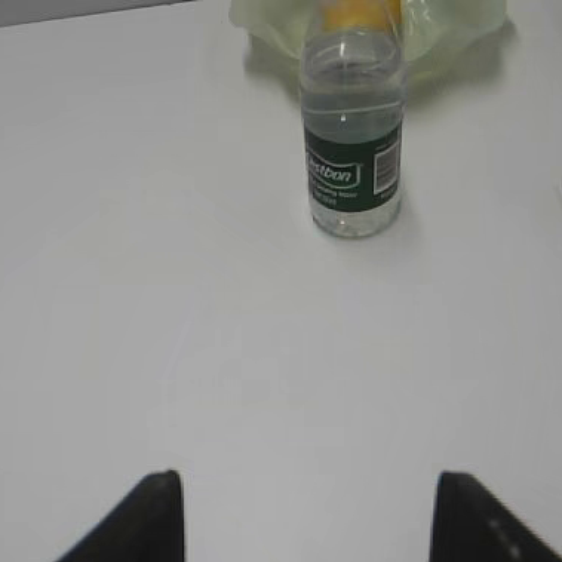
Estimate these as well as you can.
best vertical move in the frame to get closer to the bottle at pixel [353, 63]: up
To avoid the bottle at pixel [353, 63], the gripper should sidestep left.
